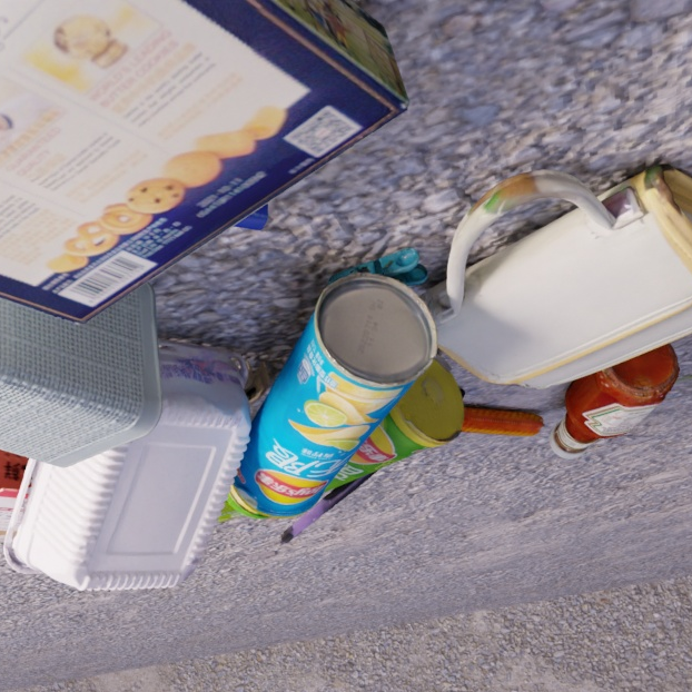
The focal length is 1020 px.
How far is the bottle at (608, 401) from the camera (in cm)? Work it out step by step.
Edges: (555, 427), (679, 371)
Physical size across the view ≈ 10.7 cm
Apparent size = √((679 - 555)² + (427 - 371)²) = 136 px
Distance from the camera = focal length × physical size / apparent size = 1020 × 10.7 / 136 = 80.2 cm
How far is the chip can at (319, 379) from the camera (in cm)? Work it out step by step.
Edges: (395, 278), (265, 516)
Physical size across the view ≈ 16.8 cm
Apparent size = √((395 - 265)² + (516 - 278)²) = 271 px
Distance from the camera = focal length × physical size / apparent size = 1020 × 16.8 / 271 = 63.2 cm
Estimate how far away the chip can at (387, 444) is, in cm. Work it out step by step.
Edges: (225, 520), (456, 382)
Physical size across the view ≈ 20.5 cm
Apparent size = √((456 - 225)² + (520 - 382)²) = 269 px
Distance from the camera = focal length × physical size / apparent size = 1020 × 20.5 / 269 = 77.7 cm
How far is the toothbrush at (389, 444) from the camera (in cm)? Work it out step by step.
Edges: (441, 367), (285, 543)
Physical size across the view ≈ 18.7 cm
Apparent size = √((441 - 285)² + (543 - 367)²) = 235 px
Distance from the camera = focal length × physical size / apparent size = 1020 × 18.7 / 235 = 81.2 cm
